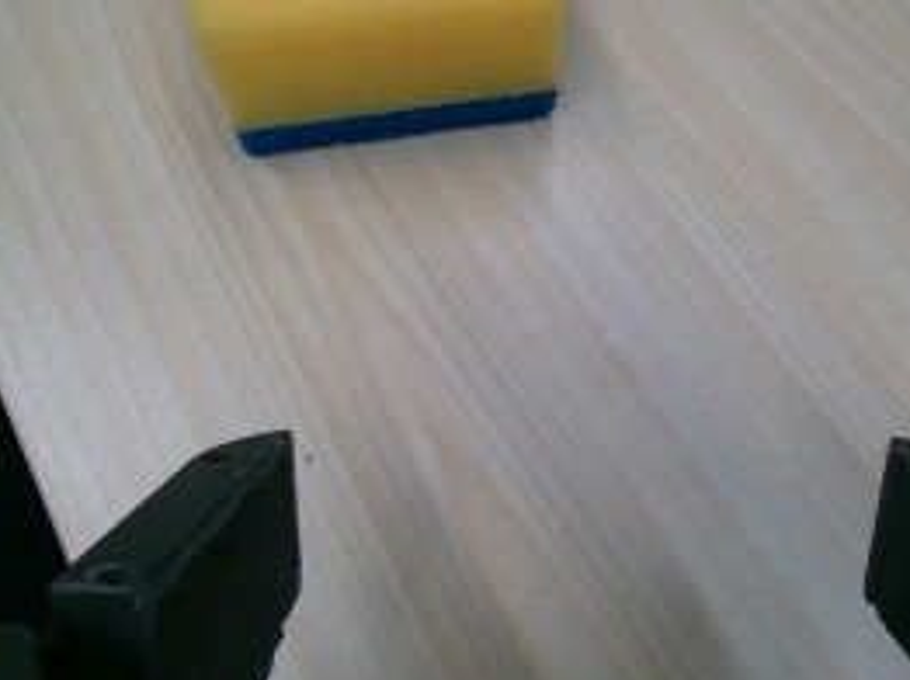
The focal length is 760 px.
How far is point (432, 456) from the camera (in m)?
0.14
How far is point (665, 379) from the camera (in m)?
0.15
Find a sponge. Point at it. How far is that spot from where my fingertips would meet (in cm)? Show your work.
Where the fingertips would meet: pixel (569, 459), depth ~ 11.2 cm
Sponge: pixel (338, 71), depth ~ 14.2 cm
Ahead = object depth - fingertip depth = 14.2 - 11.2 = 3.0 cm
Right of the fingertips ~ -4.1 cm
Down from the fingertips ~ -7.2 cm
Straight-line distance = sqrt(ahead**2 + right**2 + down**2) = sqrt(3.0**2 + (-4.1)**2 + (-7.2)**2) = 8.8 cm
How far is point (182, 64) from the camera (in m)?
0.17
